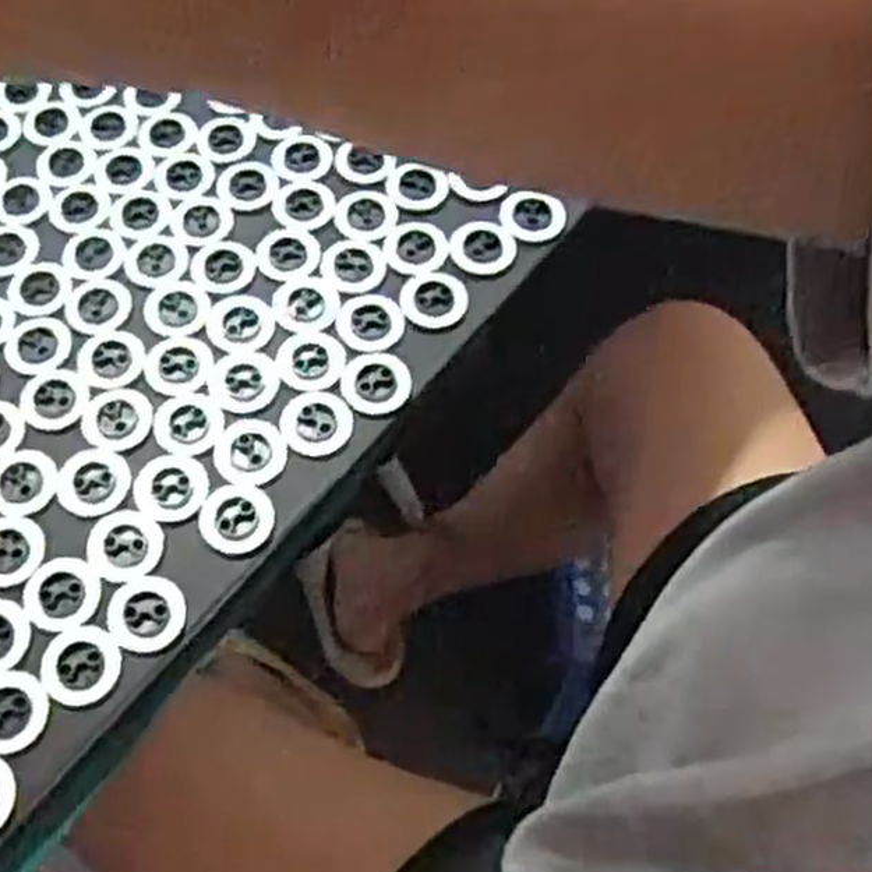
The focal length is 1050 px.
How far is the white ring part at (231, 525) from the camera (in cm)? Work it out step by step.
Endpoints: (197, 521), (275, 520)
Real size ≈ 3.0 cm
Size in pixels = sqrt((275 - 197)^2 + (521 - 520)^2) = 78 px
Depth = focal length * real size / size in pixels = 1050 * 3.0 / 78 = 40.4 cm
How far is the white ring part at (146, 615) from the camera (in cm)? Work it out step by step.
Endpoints: (146, 575), (146, 656)
Real size ≈ 3.0 cm
Size in pixels = 656 - 575 = 81 px
Depth = focal length * real size / size in pixels = 1050 * 3.0 / 81 = 38.9 cm
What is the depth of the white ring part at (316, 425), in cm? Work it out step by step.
Endpoints: (278, 425), (354, 425)
Real size ≈ 3.1 cm
Size in pixels = 354 - 278 = 76 px
Depth = focal length * real size / size in pixels = 1050 * 3.1 / 76 = 42.8 cm
